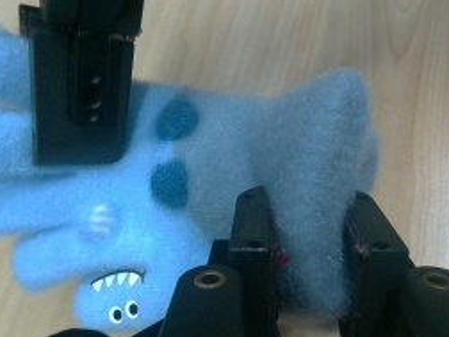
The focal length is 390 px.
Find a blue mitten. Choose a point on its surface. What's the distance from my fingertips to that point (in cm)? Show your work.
Where the fingertips would meet: pixel (298, 232), depth ≈ 11.4 cm
Blue mitten: pixel (116, 225), depth ≈ 10.4 cm
Ahead = object depth - fingertip depth = 10.4 - 11.4 = -1.0 cm
Right of the fingertips ≈ -5.0 cm
Down from the fingertips ≈ -0.3 cm
Distance = √(ahead² + right² + down²) = √((-1.0)² + (-5.0)² + (-0.3)²) = 5.1 cm
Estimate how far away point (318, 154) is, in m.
0.086
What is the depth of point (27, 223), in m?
0.122
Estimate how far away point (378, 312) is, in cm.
7.6
